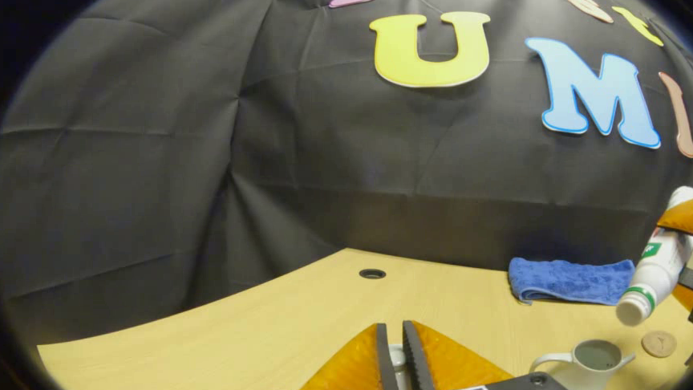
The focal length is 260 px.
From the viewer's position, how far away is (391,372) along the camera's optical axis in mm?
77

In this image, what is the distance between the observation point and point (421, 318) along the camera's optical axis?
31.5 centimetres

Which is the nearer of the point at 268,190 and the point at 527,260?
the point at 527,260

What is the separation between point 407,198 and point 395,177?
6.4 cm

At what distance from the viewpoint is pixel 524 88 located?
43.4cm

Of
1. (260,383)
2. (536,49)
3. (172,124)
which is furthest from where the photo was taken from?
(172,124)

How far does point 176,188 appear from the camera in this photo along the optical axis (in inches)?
23.40

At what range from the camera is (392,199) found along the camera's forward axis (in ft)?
1.981

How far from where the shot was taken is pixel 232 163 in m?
0.778

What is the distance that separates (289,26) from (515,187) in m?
0.978

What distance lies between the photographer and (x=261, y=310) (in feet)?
1.023

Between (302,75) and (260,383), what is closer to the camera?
(260,383)

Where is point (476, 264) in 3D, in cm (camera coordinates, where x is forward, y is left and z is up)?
(52.5, -30.6, -18.4)

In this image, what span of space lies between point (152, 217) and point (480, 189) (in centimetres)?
80.9

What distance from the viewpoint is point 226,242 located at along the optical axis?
2.556 ft

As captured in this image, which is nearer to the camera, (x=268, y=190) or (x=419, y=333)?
(x=419, y=333)

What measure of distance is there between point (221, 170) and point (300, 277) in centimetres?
49.9

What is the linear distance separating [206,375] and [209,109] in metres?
0.776

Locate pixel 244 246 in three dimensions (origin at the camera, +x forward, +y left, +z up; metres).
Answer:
(0.784, 0.344, -0.190)

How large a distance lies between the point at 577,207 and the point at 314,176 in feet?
2.195

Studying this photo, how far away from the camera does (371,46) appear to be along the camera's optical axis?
0.615m

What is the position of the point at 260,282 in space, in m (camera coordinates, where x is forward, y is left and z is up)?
(0.781, 0.297, -0.329)

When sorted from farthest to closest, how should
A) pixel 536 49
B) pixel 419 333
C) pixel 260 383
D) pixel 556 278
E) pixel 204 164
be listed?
pixel 204 164 > pixel 536 49 > pixel 556 278 > pixel 260 383 > pixel 419 333
